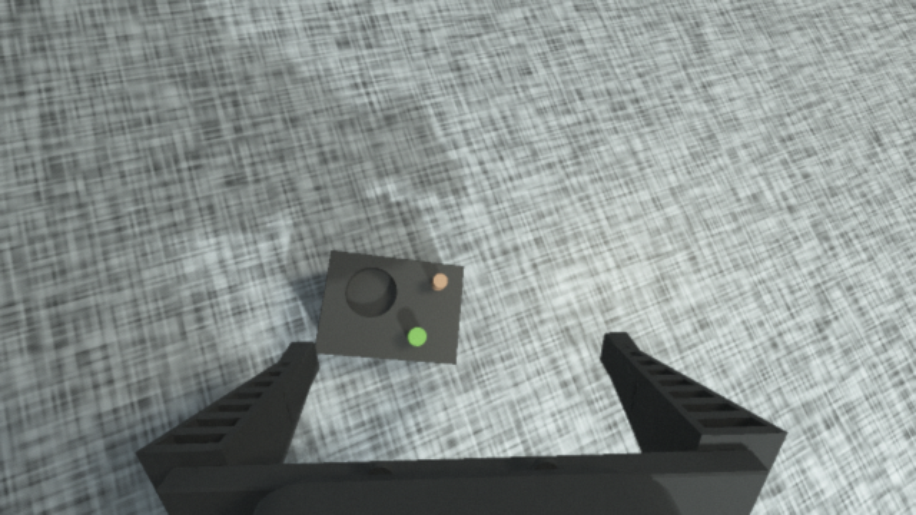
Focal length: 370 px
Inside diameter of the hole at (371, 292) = 2 cm
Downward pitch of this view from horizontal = 74°
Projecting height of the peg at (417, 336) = 1 cm
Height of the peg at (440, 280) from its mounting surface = 1 cm
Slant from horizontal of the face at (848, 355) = 0°
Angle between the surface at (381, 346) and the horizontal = 0°
